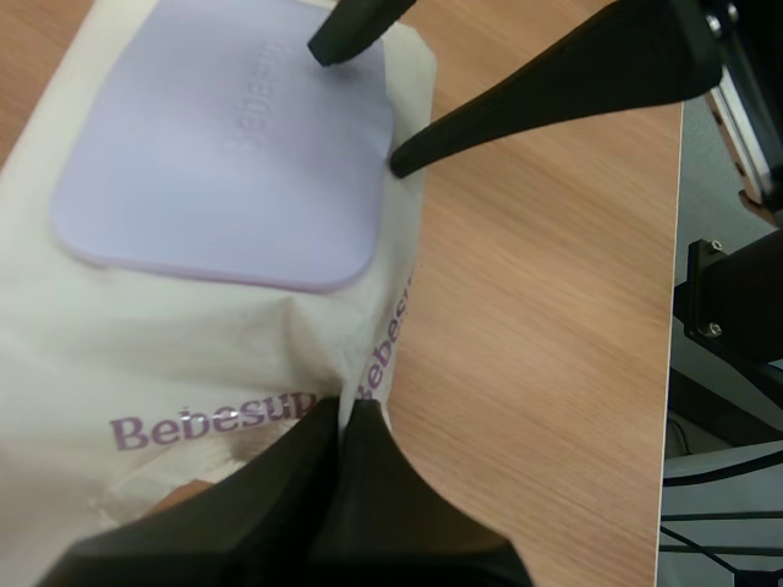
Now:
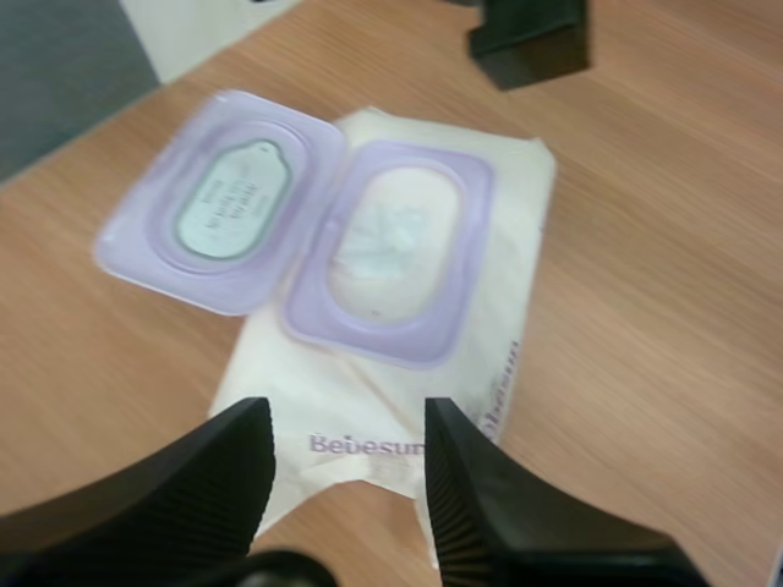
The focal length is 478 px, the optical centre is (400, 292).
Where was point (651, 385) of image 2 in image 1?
[533, 310]
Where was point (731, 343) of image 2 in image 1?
[593, 260]
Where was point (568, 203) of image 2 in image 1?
hidden
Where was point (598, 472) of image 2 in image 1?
[498, 410]
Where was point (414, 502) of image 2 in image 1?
hidden
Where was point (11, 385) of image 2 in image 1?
out of view
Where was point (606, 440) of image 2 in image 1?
[499, 374]
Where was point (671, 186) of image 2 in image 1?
hidden
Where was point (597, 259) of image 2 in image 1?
[462, 181]
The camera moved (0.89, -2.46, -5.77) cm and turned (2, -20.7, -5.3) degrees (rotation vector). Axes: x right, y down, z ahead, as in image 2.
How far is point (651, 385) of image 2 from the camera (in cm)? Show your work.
Same point in image 1: (533, 310)
Lens distortion: small
Corrected for the turn = (533, 310) rotated by (-2, 20.7, 5.3) degrees = (747, 356)
Shift in x = 747 − 651 = 96 px
Pixels from centre = 747 − 400 = 347 px
Depth = (focal length × move right − pixels from centre × move ahead) / shift = (478 × 0.89 − 347 × (-5.77)) / 96 = (425.42 − (-2002.19)) / 96 = 2427.61 / 96 = 25.3 cm
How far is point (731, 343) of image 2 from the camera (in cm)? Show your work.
Same point in image 1: (593, 260)
Lens distortion: small
Corrected for the turn = (593, 260) rotated by (-2, 20.7, 5.3) degrees = (842, 303)
Shift in x = 842 − 731 = 111 px
Pixels from centre = 842 − 400 = 442 px
Depth = (focal length × move right − pixels from centre × move ahead) / shift = (478 × 0.89 − 442 × (-5.77)) / 111 = (425.42 − (-2550.34)) / 111 = 2975.76 / 111 = 26.8 cm
